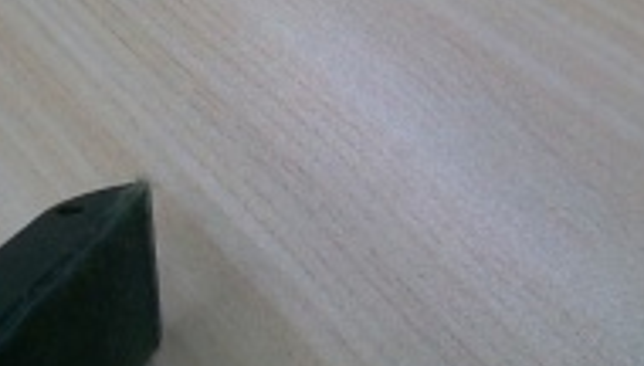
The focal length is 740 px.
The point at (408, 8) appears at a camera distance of 12.7 cm.
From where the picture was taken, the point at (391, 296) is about 10.4 cm away.
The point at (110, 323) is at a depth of 7.8 cm.
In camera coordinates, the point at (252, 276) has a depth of 10.8 cm.
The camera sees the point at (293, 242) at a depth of 11.0 cm.
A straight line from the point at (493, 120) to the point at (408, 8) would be 2.6 cm long.
